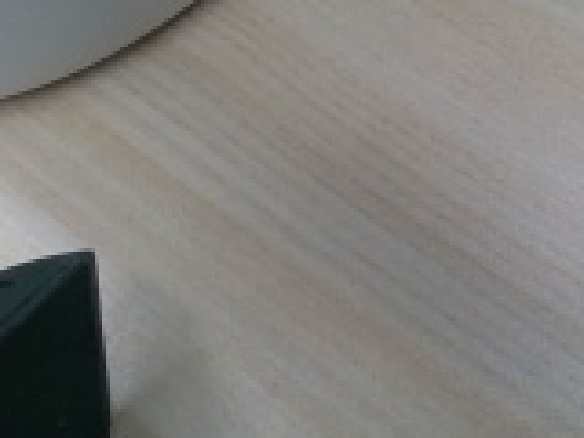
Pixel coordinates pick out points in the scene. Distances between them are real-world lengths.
distance from pixel (490, 217) to pixel (425, 151):
1.4 cm
camera proximity pixel (388, 82) vs pixel (20, 333):
Pixel (20, 333)
pixel (425, 151) distance to camera:
11.8 cm
3D dist pixel (20, 333) to pixel (388, 82):
7.1 cm
pixel (494, 82) observed depth:
12.1 cm
estimated 3D distance, pixel (352, 250) to pixel (494, 82):
3.6 cm
pixel (250, 191) depth:
11.9 cm
